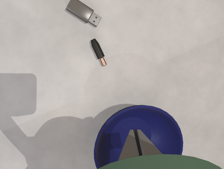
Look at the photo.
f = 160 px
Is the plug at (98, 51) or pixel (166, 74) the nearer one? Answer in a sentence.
That would be the plug at (98, 51).

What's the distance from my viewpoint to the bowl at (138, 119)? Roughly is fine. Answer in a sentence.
The bowl at (138, 119) sits about 232 mm away.

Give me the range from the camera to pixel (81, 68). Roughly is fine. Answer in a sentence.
It's 212 mm away.

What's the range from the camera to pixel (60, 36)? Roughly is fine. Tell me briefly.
Approximately 202 mm.

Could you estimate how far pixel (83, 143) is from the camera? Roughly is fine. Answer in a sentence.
Pixel (83, 143) sits about 226 mm away.

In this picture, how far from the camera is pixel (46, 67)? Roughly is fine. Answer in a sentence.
Pixel (46, 67) sits about 204 mm away.

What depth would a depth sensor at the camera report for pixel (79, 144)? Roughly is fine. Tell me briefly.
226 mm, roughly.

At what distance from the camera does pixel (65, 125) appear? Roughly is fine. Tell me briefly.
Estimated at 219 mm.

